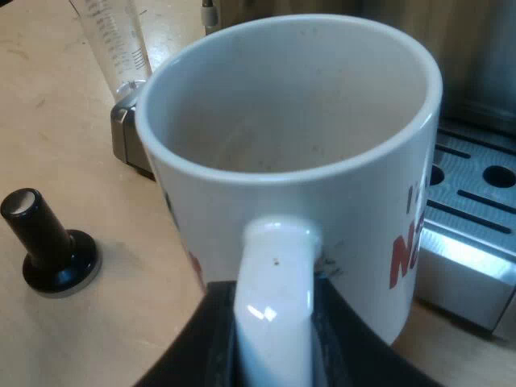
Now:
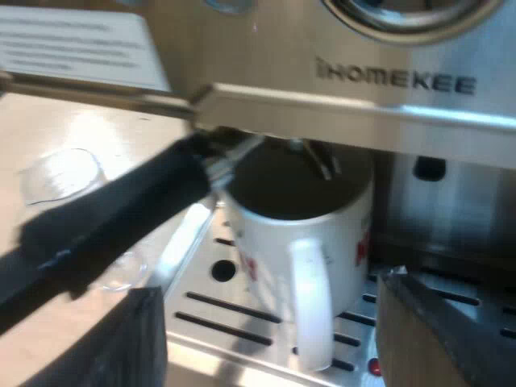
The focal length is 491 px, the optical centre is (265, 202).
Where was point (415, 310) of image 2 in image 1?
on the gripper
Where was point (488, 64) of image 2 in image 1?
out of view
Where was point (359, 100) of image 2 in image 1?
out of view
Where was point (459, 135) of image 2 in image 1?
out of view
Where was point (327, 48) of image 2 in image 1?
out of view
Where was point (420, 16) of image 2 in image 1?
out of view
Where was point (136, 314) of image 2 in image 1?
on the gripper
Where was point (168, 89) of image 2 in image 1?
out of view
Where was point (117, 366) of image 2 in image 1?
on the gripper
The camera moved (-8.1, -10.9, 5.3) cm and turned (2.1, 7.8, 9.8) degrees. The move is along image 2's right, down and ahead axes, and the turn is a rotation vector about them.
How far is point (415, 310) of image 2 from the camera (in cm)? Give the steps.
In image 1: it moves with the camera, so can't triangulate
Depth ~ 9.7 cm
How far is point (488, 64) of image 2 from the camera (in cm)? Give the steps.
In image 1: out of view, so can't triangulate
Depth ~ 11.8 cm
